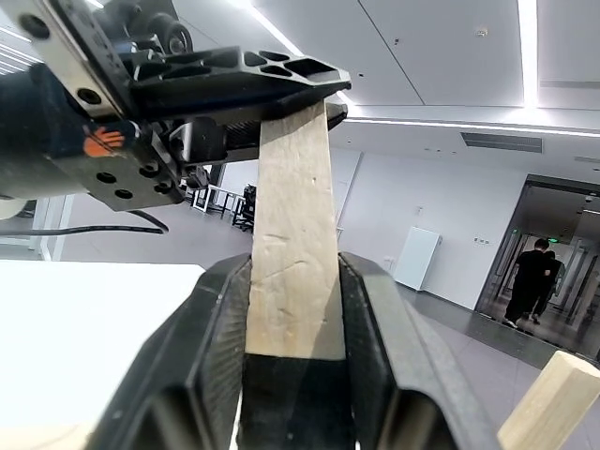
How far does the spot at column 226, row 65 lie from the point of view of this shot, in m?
The spot at column 226, row 65 sits about 0.111 m away.
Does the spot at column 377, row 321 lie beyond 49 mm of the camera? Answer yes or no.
Yes
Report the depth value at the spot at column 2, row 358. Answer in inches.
Estimated at 12.3 in.
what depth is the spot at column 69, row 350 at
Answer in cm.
Its depth is about 36.5 cm.
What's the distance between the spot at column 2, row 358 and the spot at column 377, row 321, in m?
I'd say 0.446 m.
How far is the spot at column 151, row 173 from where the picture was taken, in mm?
119 mm, roughly.
